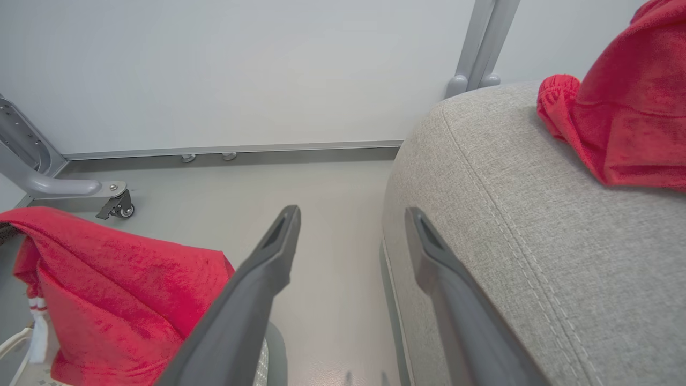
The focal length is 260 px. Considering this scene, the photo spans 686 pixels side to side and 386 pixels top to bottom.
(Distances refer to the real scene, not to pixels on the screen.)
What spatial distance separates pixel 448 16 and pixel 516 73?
0.203 metres

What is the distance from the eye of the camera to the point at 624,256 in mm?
139

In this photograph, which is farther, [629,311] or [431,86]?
[431,86]

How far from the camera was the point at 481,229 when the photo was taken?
0.190 m

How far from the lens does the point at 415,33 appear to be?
472 mm

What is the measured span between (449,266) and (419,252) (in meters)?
0.011

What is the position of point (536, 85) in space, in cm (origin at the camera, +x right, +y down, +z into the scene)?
(20.5, -11.4, 27.1)

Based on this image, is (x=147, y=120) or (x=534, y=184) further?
(x=147, y=120)

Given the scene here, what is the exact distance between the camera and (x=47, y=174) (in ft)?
1.970

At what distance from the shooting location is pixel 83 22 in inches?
16.69

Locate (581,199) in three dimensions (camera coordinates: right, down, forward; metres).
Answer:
(0.156, 0.004, 0.166)

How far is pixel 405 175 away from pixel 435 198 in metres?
0.067

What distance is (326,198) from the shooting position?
2.046 feet

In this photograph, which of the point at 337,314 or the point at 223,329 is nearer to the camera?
the point at 223,329

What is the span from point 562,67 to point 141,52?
32.64 inches

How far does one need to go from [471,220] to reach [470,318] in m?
0.152

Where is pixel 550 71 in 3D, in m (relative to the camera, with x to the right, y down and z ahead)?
(0.432, -0.255, 0.529)

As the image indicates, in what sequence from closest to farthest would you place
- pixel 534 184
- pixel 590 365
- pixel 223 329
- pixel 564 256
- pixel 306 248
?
pixel 223 329, pixel 590 365, pixel 564 256, pixel 534 184, pixel 306 248

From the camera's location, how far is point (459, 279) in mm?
73

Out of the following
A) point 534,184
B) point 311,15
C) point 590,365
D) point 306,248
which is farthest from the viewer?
point 306,248

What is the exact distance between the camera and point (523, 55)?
50.6 centimetres

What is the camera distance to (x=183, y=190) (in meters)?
0.649

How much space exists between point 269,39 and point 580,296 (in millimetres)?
538
